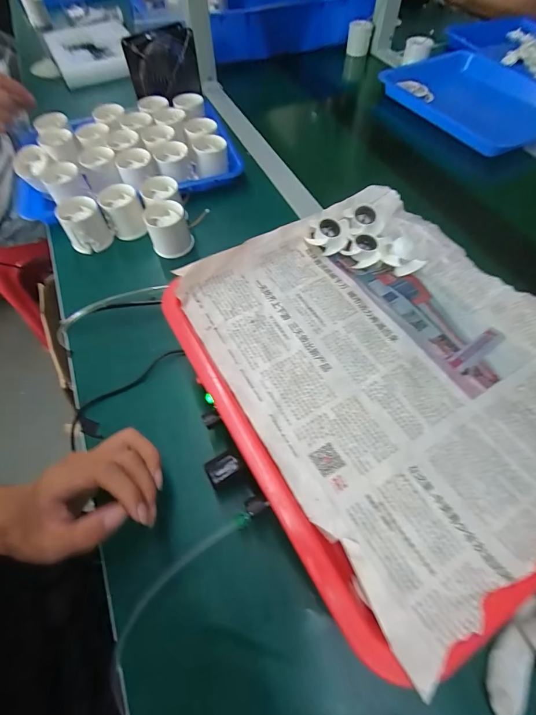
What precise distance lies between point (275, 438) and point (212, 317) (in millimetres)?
125

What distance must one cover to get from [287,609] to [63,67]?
4.003 ft

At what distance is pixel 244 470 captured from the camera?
29.2 cm

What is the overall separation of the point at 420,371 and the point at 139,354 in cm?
29.1

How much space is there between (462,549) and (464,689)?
0.131 metres

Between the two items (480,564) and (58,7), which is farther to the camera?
(58,7)

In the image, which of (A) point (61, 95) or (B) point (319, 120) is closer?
(A) point (61, 95)

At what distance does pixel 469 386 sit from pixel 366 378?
0.260ft

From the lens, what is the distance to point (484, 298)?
0.971 ft

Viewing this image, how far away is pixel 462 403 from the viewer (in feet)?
0.832

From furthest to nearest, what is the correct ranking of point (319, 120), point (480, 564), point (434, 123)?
point (319, 120)
point (434, 123)
point (480, 564)

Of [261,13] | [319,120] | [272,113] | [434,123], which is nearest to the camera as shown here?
[434,123]

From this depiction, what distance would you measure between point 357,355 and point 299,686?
0.826ft

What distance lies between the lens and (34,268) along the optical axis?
969 mm

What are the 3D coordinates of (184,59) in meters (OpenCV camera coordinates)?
(-0.154, -0.553, 0.618)

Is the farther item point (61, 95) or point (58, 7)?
point (58, 7)

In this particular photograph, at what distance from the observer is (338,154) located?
47.82 inches

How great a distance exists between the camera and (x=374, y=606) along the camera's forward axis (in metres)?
0.185

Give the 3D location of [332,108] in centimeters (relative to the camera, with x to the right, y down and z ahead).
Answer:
(20.4, -78.4, 104.9)

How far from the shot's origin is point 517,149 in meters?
0.579

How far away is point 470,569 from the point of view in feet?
0.645

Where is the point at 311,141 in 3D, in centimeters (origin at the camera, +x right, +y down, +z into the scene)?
(15.5, -76.7, 118.0)

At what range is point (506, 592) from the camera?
18.6 cm
